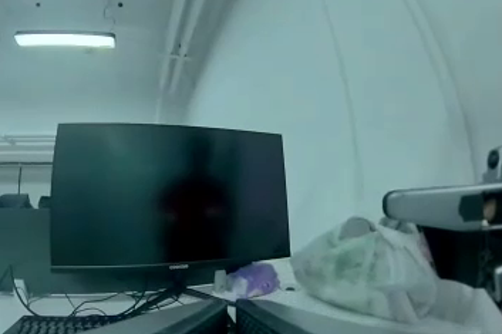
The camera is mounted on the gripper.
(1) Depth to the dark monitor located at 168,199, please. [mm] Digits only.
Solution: 504
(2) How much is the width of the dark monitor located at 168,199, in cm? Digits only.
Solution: 35.1
